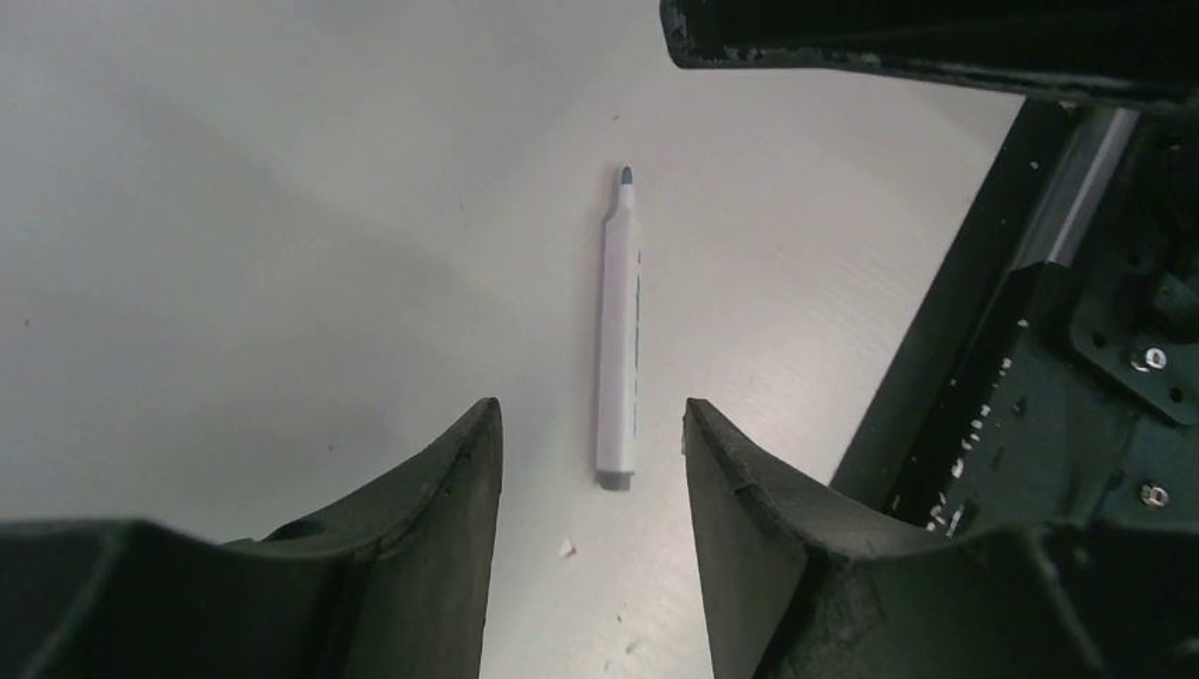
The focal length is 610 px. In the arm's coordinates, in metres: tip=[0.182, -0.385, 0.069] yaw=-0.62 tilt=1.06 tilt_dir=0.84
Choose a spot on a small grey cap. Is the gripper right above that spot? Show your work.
Small grey cap: at (614, 480)
Where the gripper would land: (563, 423)
Error right in the image ≈ 0.017 m
Error up in the image ≈ -0.019 m
Image right, in the arm's axes = (cos(yaw), sin(yaw)) = (cos(-0.62), sin(-0.62)) = (0.814, -0.581)
Image up, in the arm's axes = (-sin(yaw), cos(yaw)) = (0.581, 0.814)
Move = error right · image right + error up · image up = 0.017 · (0.814, -0.581) + (-0.019) · (0.581, 0.814) = (0.003, -0.025) m
Target = tip + move = (0.182, -0.385) + (0.003, -0.025) = (0.185, -0.410) m
Length of the move = √(0.003² + (-0.025)²) = 0.025 m
Lined up (within 0.02 m)? 0.025 ≥ 0.02, so no
